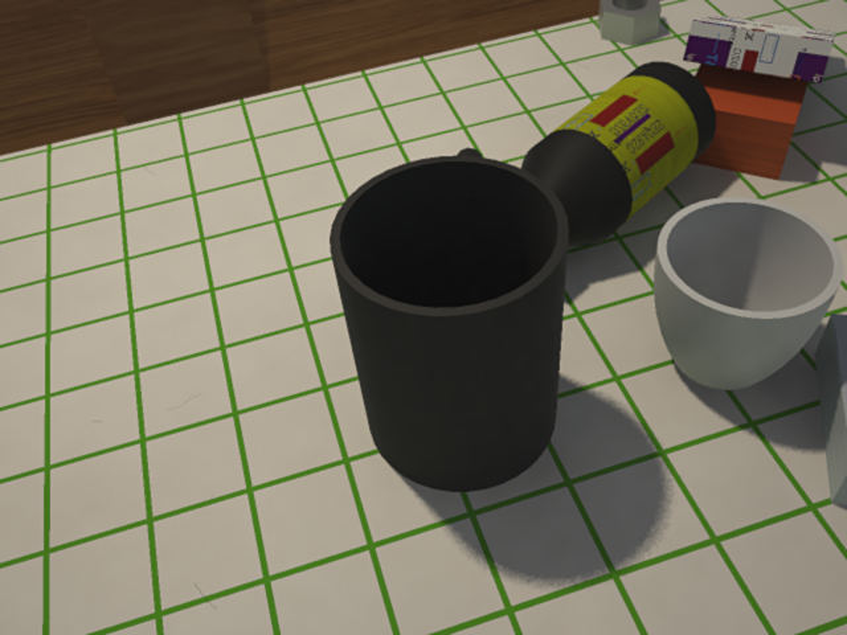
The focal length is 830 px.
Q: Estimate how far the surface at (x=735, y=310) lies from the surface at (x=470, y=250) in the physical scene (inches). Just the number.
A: 3.6
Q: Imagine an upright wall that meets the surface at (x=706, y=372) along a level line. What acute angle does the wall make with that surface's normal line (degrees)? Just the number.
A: 71
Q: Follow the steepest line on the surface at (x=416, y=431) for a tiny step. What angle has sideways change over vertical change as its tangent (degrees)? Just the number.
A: 0
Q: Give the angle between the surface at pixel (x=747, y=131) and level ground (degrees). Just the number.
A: 90
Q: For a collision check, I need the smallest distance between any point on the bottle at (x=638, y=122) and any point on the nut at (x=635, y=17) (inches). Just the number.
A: 3.5
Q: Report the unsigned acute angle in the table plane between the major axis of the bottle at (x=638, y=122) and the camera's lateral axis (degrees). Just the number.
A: 46
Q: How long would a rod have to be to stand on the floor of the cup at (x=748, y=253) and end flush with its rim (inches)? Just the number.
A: 1.9
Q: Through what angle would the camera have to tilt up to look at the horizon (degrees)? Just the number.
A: 47
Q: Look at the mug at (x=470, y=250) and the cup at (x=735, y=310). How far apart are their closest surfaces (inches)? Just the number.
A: 1.5
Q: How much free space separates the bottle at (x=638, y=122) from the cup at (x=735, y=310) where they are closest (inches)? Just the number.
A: 1.3
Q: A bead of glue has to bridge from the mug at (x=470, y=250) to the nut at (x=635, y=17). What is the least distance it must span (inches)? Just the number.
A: 8.1
